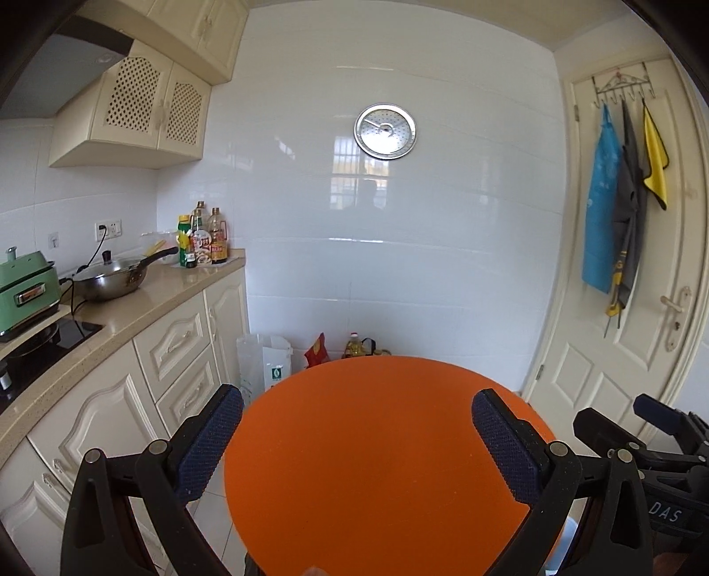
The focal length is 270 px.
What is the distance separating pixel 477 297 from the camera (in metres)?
1.414

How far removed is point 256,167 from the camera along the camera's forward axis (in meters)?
1.328

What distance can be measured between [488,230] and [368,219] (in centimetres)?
64.5

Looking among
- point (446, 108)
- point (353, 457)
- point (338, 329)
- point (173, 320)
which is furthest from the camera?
point (338, 329)

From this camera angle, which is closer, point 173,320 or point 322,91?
point 173,320

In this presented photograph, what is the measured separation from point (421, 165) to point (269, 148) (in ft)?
2.635

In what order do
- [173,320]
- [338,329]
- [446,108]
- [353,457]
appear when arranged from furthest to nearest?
[338,329], [446,108], [173,320], [353,457]

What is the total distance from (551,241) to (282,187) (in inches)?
60.44

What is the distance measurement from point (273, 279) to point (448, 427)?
1.337 metres

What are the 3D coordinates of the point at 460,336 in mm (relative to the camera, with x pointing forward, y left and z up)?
(1497, -642, -232)

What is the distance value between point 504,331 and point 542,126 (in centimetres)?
124.3

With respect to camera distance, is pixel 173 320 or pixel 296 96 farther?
pixel 296 96

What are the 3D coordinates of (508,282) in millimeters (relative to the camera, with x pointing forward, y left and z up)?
(1354, -884, 79)

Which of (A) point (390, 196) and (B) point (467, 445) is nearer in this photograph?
(B) point (467, 445)

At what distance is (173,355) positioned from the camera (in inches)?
26.48

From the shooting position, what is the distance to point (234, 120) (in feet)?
4.063

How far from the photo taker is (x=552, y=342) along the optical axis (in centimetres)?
141.5

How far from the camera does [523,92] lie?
0.992 meters

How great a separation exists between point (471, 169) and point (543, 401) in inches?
54.06

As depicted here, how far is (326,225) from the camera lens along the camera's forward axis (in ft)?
4.585

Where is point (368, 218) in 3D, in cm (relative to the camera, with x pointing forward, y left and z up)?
(136.1, -9.9, 39.4)

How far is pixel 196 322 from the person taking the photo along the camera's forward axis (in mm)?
804

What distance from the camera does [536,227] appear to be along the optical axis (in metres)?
1.241
